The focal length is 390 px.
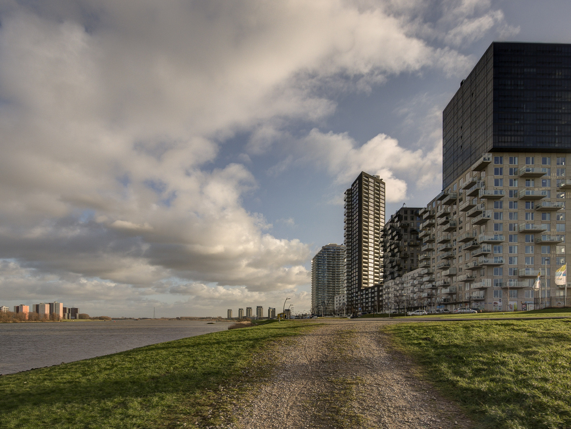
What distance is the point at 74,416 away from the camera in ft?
41.0

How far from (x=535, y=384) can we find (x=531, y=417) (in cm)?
241

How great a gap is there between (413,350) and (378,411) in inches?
324

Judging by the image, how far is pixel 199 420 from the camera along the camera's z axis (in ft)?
38.5

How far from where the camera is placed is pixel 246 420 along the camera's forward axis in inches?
452

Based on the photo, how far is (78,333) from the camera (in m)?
76.2

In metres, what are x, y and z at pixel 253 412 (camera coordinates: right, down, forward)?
(-0.97, 6.11, 12.02)

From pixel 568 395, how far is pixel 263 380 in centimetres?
1019

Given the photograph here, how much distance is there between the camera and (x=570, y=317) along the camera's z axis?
2800cm

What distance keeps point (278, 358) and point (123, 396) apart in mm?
7263

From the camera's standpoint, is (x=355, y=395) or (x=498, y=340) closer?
(x=355, y=395)

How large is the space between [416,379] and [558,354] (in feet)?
19.7

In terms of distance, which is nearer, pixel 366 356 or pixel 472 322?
pixel 366 356

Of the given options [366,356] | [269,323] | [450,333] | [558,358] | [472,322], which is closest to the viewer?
[558,358]

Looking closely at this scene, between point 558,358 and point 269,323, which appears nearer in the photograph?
point 558,358

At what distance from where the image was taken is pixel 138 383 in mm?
15767

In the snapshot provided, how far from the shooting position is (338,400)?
12561 mm

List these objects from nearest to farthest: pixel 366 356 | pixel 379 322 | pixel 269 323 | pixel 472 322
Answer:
pixel 366 356, pixel 472 322, pixel 379 322, pixel 269 323

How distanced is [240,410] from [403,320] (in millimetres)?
29227

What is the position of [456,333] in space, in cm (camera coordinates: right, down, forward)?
(976, 675, 2171)

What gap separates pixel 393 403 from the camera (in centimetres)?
1208

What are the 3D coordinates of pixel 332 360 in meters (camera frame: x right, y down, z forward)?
(2.23, 6.82, 18.09)

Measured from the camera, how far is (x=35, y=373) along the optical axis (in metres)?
19.2
